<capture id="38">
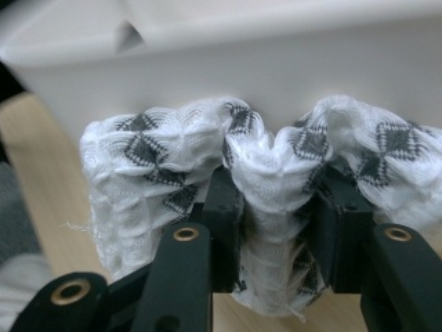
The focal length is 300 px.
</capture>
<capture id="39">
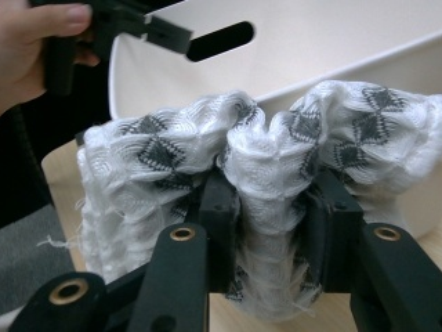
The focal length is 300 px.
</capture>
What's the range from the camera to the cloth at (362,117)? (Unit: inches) 3.3
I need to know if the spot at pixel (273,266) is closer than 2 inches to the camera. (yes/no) no
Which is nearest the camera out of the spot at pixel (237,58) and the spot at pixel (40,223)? spot at pixel (237,58)
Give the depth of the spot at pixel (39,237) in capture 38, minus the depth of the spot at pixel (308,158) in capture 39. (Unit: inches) 6.3
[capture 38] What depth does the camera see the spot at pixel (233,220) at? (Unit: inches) 2.7
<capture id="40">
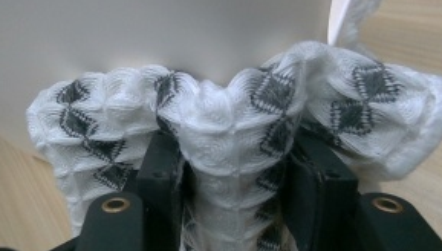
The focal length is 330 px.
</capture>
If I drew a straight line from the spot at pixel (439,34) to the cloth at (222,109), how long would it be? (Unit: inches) 9.5
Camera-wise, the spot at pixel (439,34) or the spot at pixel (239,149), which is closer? spot at pixel (239,149)
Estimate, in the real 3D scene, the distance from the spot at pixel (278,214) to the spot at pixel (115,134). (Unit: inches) 2.0
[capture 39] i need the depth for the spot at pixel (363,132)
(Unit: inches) 3.3
